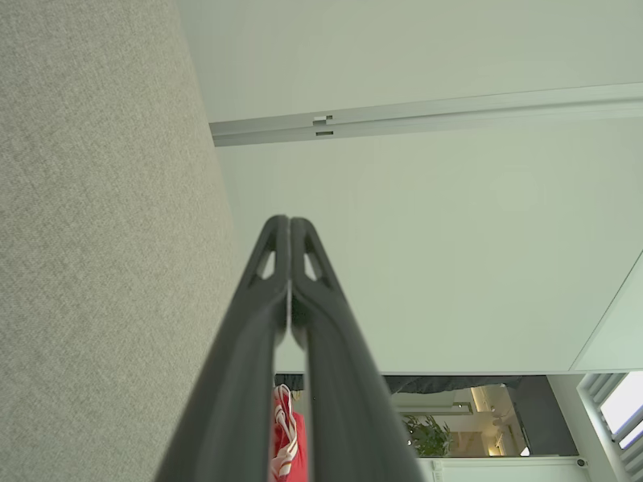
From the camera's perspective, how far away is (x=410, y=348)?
1.253 meters

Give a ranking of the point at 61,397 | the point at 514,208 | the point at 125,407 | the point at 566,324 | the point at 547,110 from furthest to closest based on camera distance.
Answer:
the point at 566,324 → the point at 514,208 → the point at 547,110 → the point at 125,407 → the point at 61,397

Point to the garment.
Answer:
(285, 447)

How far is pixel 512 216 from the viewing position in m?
0.904

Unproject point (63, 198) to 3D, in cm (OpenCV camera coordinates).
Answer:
(-12.6, -2.0, 17.5)

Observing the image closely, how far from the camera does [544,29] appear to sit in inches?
25.41

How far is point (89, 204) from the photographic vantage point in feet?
0.638

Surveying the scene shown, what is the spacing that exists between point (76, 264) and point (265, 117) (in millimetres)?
591

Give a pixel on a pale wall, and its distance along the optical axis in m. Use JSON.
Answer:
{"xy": [440, 29], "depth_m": 0.634}

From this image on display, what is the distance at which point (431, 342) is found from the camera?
1230 mm

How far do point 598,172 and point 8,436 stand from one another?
0.987m

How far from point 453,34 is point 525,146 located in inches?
10.96

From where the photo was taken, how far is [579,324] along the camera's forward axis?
118.3 cm

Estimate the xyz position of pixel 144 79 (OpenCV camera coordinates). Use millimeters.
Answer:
(-124, -114, 253)

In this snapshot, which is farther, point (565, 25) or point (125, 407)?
point (565, 25)

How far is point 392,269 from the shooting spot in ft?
3.309

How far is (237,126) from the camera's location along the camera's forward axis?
73.0 centimetres

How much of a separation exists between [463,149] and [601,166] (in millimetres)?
278

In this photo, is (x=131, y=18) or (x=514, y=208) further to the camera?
(x=514, y=208)
